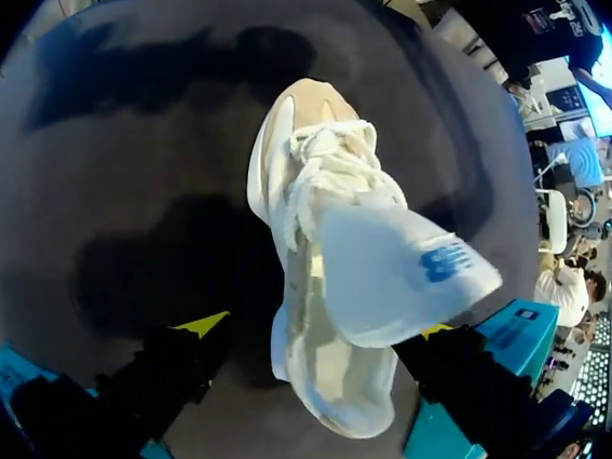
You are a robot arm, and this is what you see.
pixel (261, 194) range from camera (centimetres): 18.0
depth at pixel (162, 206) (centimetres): 17.4
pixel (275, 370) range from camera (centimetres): 19.3
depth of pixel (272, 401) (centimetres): 20.0
